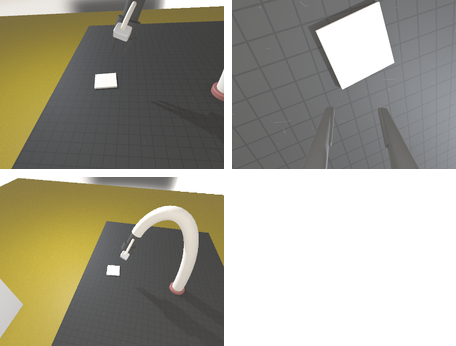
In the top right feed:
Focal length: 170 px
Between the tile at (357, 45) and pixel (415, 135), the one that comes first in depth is the tile at (357, 45).
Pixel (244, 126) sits 235 mm from the camera.
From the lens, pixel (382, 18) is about 229 mm away.
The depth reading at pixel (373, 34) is 233 mm.
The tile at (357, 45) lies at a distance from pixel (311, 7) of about 75 mm.
